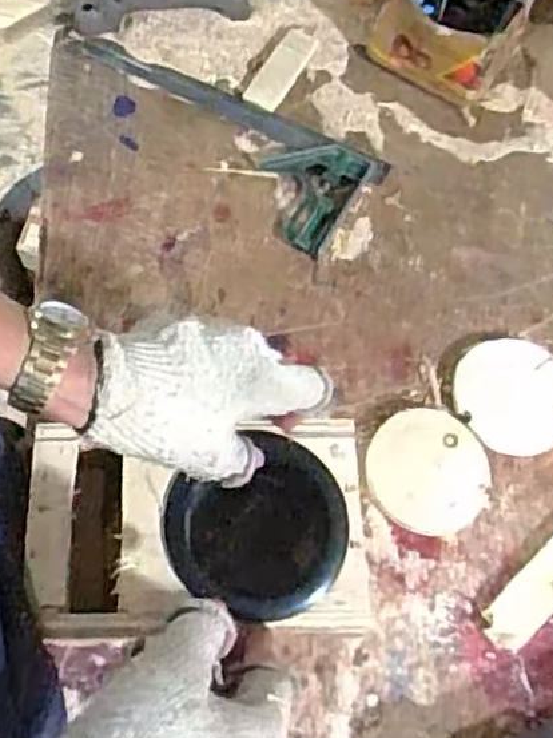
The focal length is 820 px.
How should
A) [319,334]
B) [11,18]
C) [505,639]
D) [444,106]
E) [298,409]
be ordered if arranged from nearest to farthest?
1. [298,409]
2. [505,639]
3. [319,334]
4. [444,106]
5. [11,18]

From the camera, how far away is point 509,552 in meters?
0.58

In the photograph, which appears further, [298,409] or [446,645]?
[446,645]

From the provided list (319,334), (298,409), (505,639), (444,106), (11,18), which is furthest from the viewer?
(11,18)

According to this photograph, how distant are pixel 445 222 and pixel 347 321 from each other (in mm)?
117

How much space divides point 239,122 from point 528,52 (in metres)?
0.26

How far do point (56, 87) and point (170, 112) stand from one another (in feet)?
0.34

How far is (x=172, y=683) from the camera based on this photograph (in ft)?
1.19

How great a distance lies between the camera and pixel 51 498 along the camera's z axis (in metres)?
0.49

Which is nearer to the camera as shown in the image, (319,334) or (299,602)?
(299,602)

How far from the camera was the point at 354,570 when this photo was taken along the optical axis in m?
0.49

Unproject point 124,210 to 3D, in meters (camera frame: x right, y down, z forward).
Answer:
(-0.123, -0.129, 0.652)

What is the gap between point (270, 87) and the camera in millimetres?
686

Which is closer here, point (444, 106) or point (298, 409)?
point (298, 409)

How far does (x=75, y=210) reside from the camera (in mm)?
649

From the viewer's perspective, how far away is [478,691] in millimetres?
557

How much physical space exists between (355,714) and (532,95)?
487 mm

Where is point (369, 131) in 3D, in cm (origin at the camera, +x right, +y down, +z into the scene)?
(7.7, -19.9, 67.7)

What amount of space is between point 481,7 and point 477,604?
0.46 m

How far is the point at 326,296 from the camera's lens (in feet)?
2.08

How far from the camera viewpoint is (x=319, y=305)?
0.63 m

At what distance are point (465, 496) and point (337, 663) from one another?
0.448ft

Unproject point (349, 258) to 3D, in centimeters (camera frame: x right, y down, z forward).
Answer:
(5.6, -8.8, 64.5)
